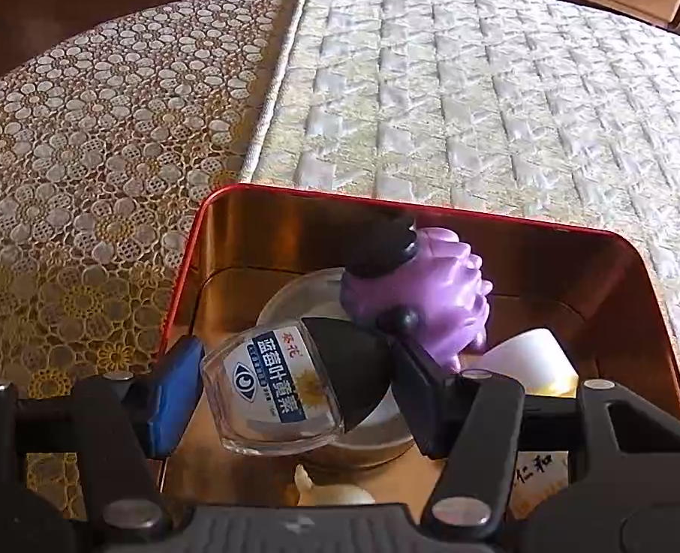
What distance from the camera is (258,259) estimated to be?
0.235m

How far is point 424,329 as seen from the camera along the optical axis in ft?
0.565

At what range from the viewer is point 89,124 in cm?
30.5

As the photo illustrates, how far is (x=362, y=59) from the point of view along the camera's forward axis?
37.5cm

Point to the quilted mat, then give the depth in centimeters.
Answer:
(513,118), 35.9 centimeters

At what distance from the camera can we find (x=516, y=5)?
0.470 m

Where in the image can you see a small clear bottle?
(272, 399)

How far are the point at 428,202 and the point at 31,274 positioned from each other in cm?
20.7

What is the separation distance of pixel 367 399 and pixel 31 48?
136.2cm

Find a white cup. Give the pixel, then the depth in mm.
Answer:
(529, 359), 188 mm

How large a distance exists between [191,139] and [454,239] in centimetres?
18.5

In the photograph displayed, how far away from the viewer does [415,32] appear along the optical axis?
409 millimetres

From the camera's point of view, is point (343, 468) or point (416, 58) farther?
point (416, 58)

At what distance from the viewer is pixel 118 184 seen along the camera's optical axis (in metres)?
0.281

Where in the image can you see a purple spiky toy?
(441, 294)

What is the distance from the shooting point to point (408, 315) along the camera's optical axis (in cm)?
16.8

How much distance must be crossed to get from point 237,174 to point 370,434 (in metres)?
0.170

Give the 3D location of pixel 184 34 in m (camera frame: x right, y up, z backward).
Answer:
(-0.113, 0.176, -0.374)

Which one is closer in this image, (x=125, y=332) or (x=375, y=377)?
(x=375, y=377)

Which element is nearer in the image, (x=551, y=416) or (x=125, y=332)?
(x=551, y=416)

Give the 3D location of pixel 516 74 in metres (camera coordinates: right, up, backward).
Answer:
(0.137, 0.150, -0.395)

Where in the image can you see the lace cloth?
(1, 193)
